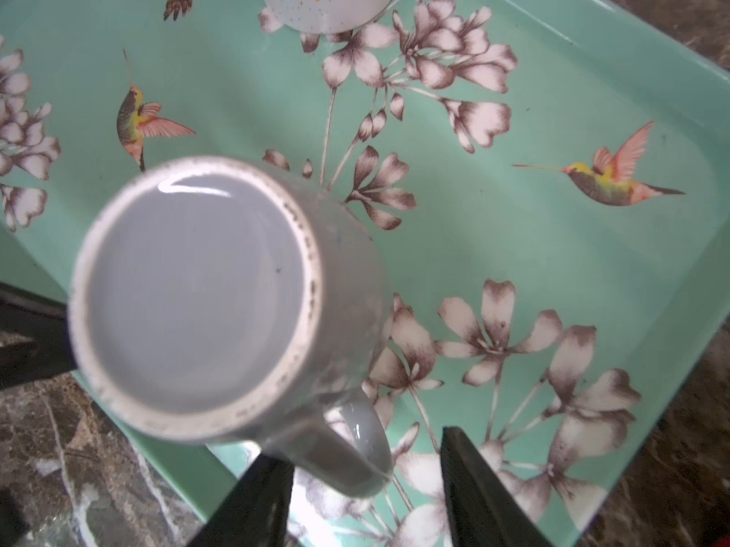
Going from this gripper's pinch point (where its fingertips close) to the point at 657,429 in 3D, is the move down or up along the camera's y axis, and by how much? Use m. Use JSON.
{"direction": "down", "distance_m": 0.021}

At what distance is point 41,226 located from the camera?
183 mm

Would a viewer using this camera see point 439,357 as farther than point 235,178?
Yes

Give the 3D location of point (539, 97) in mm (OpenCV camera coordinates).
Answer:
(96, -90, 165)

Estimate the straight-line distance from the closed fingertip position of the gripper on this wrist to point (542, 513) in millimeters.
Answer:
105

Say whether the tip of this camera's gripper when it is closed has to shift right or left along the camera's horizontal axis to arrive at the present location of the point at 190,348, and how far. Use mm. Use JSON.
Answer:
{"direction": "left", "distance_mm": 35}

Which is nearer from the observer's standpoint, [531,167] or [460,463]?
[460,463]

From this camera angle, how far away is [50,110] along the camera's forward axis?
19.1 centimetres

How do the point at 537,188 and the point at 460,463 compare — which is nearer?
the point at 460,463

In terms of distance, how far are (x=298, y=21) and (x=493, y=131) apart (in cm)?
13.0

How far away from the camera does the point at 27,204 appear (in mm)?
185

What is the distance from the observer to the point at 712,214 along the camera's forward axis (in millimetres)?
151

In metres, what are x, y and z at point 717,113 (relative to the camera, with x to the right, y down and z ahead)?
(0.176, -0.075, 0.150)

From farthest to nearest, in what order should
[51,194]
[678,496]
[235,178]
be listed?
[51,194] → [678,496] → [235,178]

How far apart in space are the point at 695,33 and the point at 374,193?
19.7 cm

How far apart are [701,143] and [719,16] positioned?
75 millimetres

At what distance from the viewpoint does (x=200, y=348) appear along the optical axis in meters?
0.061

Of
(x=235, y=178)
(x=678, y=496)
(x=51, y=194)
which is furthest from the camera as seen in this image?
(x=51, y=194)

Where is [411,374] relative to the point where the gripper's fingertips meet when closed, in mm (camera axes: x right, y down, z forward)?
(24, -2, 59)

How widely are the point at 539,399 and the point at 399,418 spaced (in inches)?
2.68

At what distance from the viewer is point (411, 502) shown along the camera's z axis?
0.484 feet

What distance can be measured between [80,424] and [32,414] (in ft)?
0.097

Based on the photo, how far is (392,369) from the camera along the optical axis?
6.10 inches

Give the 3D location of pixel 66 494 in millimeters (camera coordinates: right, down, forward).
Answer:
(-160, 111, 167)

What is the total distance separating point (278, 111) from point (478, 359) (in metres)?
0.168

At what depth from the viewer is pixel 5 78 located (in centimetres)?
19.8

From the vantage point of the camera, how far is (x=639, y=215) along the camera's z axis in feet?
0.505
